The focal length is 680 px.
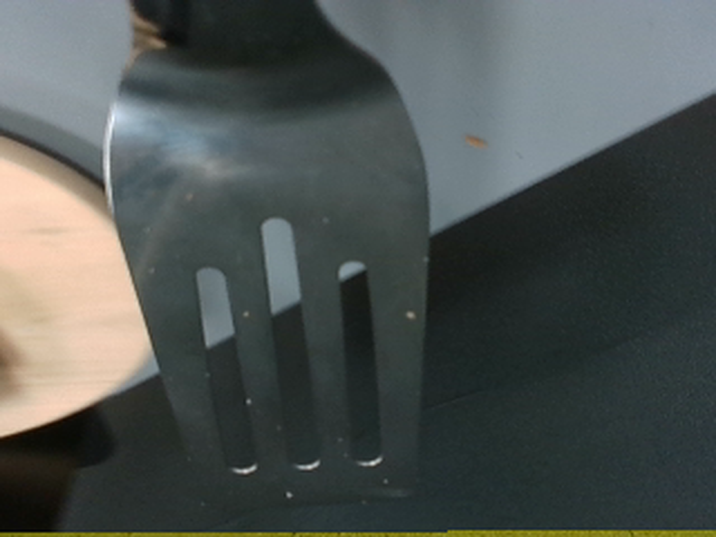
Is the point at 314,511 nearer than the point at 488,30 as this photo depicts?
No

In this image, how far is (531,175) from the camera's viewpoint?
0.20 m

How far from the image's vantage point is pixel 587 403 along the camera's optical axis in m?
0.32

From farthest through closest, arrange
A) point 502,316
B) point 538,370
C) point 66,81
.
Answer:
1. point 502,316
2. point 538,370
3. point 66,81

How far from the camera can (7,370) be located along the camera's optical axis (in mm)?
200

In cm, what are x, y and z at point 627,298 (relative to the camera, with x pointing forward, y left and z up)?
(34.0, -12.8, -1.6)

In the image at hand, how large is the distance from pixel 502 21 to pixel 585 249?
22.5cm

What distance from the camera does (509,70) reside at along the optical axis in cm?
17.5

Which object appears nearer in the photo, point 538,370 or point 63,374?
point 63,374

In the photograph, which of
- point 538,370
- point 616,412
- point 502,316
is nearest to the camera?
point 616,412

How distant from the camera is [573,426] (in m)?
0.31

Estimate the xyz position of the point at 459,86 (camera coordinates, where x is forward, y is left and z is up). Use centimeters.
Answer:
(17.7, -2.3, 4.6)

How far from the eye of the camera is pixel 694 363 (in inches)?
11.85

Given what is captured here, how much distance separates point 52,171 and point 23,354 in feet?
0.20

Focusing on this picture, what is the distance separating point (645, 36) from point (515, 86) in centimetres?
3.3

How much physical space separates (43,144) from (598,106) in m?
0.14

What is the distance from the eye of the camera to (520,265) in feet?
1.25

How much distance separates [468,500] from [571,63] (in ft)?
0.68

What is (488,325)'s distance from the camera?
0.37 meters

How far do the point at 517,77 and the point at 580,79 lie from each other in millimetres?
17

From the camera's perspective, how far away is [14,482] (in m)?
0.21

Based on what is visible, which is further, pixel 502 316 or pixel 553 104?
pixel 502 316

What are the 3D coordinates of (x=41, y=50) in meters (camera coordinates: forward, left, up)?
(0.160, 0.076, 0.050)
